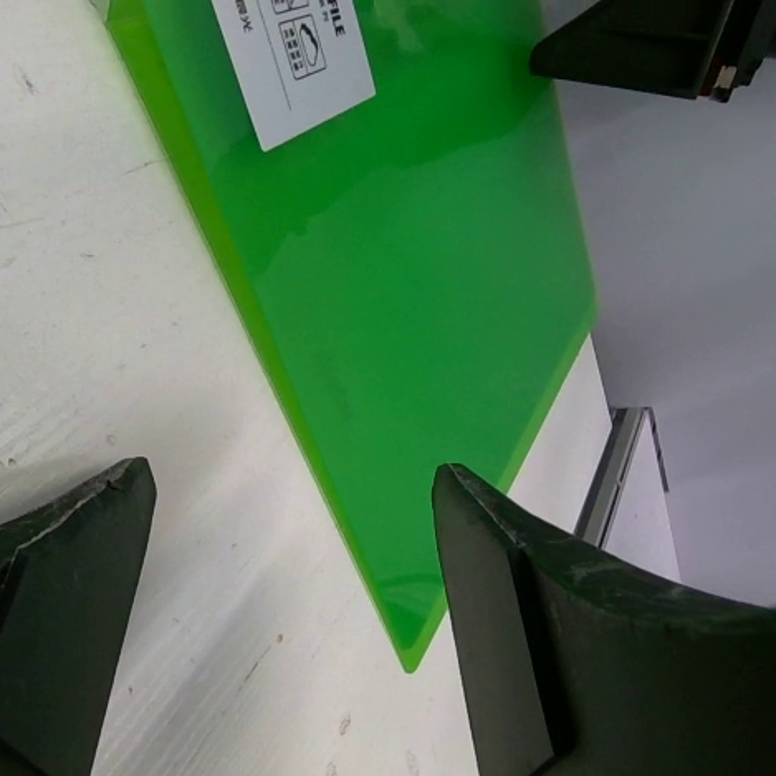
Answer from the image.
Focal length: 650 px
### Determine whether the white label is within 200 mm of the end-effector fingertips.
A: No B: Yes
B

